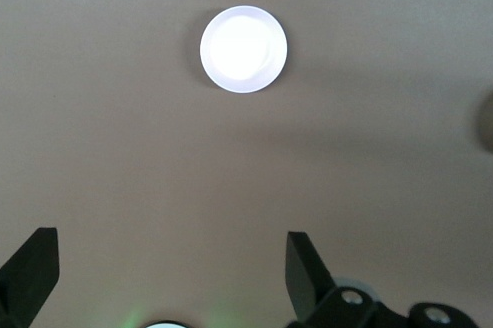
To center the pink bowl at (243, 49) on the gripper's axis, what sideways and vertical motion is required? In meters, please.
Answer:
0.079 m right; 0.112 m up
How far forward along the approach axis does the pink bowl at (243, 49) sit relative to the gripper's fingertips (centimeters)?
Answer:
42.6 cm
